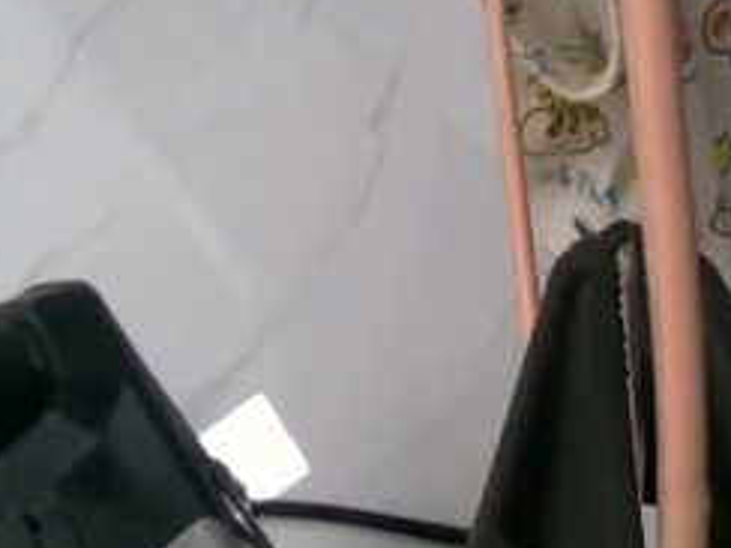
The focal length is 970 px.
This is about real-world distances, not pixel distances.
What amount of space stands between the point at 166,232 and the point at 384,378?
0.524m

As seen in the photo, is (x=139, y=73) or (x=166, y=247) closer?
(x=166, y=247)

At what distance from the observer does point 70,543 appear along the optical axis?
0.515m

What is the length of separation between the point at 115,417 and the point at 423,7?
4.586ft

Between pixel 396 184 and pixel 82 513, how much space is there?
107.9cm

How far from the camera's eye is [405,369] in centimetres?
133.4

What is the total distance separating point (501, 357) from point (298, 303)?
0.338 m

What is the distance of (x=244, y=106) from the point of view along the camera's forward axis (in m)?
1.803

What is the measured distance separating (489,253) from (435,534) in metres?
0.431

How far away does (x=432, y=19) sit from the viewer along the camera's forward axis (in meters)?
1.776

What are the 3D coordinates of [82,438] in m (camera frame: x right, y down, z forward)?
(-0.147, 0.088, 0.548)

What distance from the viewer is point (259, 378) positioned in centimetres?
141.6

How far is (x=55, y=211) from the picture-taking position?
180.4 centimetres

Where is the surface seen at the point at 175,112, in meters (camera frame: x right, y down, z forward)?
(-0.334, -0.294, 1.859)

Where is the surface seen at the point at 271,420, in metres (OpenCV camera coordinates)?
(-0.122, 0.200, 1.363)

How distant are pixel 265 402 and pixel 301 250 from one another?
0.268 meters

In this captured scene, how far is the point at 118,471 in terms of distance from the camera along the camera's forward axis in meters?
0.531

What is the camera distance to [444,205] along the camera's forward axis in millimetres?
1491

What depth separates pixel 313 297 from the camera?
4.825ft
